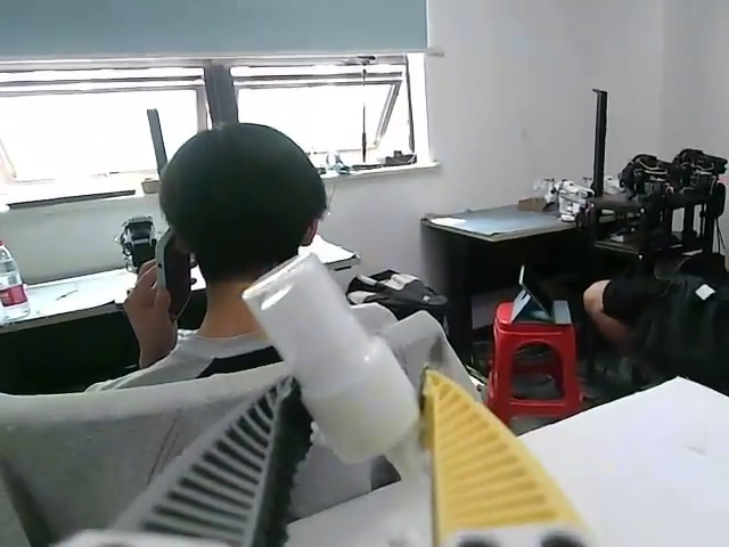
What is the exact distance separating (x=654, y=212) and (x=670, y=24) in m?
1.330

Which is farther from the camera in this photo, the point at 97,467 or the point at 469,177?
the point at 469,177

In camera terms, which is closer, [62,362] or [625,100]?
[62,362]

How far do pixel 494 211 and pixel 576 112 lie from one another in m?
0.717

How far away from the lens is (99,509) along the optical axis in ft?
1.682

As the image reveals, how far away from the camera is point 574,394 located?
66.98 inches

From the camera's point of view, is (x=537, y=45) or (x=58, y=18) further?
(x=537, y=45)

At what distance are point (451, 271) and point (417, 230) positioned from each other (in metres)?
0.253

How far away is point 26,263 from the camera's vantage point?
6.333 feet

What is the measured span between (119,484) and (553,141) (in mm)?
2532

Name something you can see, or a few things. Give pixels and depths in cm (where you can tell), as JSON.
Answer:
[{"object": "dark desk", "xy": [489, 228], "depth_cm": 208.1}, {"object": "white table", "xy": [638, 456], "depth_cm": 58.8}, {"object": "red stool", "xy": [535, 348]}, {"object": "grey padded backrest", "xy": [92, 445], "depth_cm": 49.7}]

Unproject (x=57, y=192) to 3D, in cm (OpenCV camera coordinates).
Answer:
(-116.7, -30.6, 194.7)

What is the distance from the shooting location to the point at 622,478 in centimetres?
55.8

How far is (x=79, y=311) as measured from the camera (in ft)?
4.715

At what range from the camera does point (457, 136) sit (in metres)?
2.414

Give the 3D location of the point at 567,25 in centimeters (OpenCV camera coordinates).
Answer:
(96.5, -118.8, 247.9)

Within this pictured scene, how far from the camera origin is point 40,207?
193.0 cm

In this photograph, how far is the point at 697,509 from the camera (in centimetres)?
50.1
